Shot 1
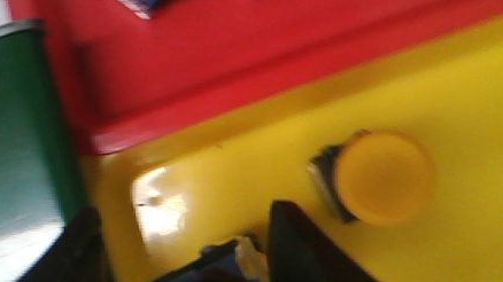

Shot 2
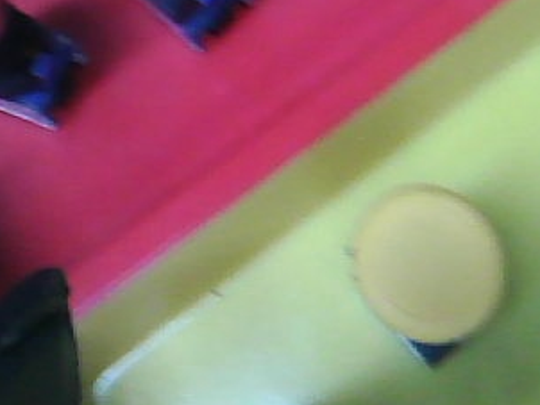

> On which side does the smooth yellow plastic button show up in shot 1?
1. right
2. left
1. right
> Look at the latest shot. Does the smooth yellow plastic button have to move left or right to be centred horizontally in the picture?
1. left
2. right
1. left
